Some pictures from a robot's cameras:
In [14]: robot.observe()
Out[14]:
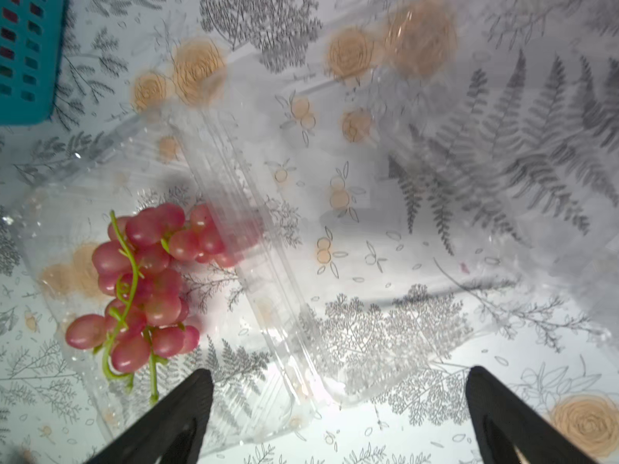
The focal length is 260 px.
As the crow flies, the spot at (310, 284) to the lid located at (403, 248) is 2.6 inches.
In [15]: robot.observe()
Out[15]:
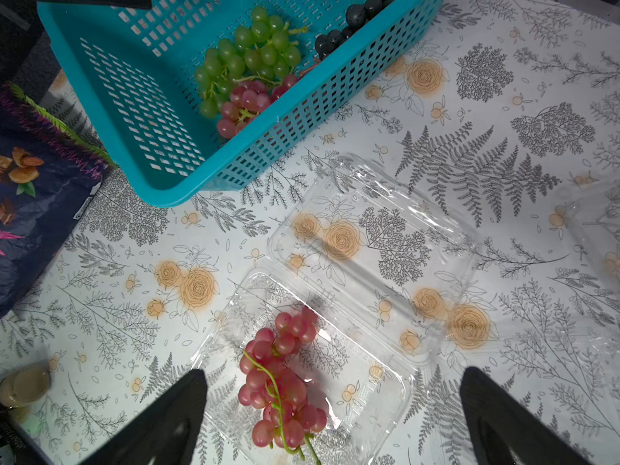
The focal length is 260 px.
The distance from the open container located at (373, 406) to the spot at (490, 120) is 11.8 inches.
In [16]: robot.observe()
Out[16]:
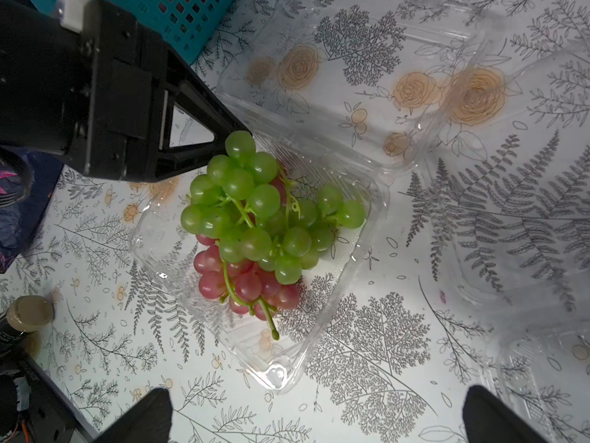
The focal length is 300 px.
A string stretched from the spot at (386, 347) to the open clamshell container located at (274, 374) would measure 3.6 inches.
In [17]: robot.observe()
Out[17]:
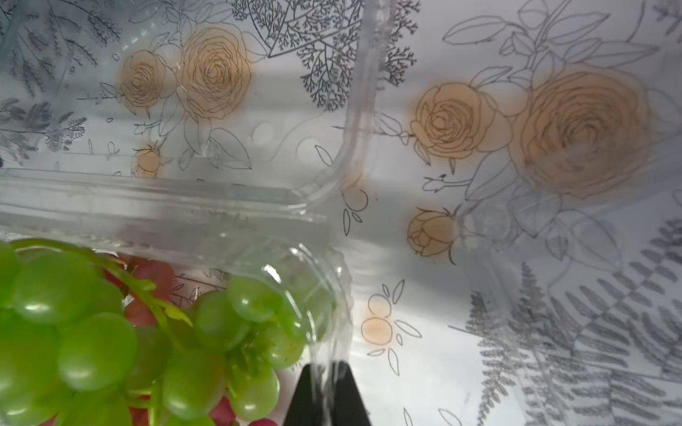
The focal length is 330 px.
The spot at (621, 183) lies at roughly 4.5 inches from the camera.
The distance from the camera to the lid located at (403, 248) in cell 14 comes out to 6.3 inches.
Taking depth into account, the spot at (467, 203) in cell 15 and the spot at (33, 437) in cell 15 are 21.9 inches apart.
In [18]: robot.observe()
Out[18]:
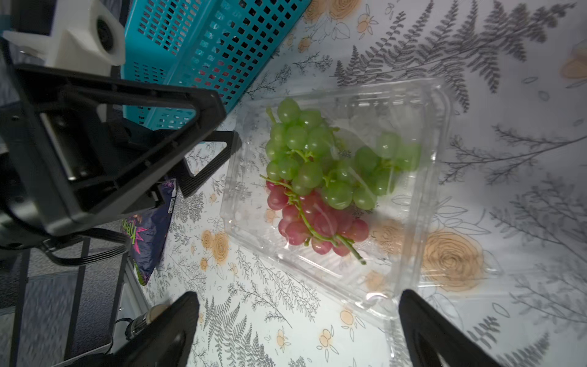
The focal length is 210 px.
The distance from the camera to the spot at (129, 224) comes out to 17.5 inches.
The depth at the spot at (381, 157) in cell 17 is 5.2 inches.
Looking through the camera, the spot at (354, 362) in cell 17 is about 5.7 inches away.
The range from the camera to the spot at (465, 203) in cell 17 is 5.0 inches.
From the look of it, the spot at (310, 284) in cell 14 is 7.1 inches from the camera.
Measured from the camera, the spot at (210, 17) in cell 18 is 7.9 inches away.
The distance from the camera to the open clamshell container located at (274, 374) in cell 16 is 9.1 inches.
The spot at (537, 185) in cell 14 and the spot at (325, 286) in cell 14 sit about 5.5 inches from each other.
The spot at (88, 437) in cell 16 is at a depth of 12.3 inches.
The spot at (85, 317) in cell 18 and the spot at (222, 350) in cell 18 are 22.2 inches apart.
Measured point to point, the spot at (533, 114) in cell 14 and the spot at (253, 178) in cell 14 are 6.8 inches apart.
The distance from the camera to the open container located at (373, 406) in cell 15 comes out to 9.9 inches.
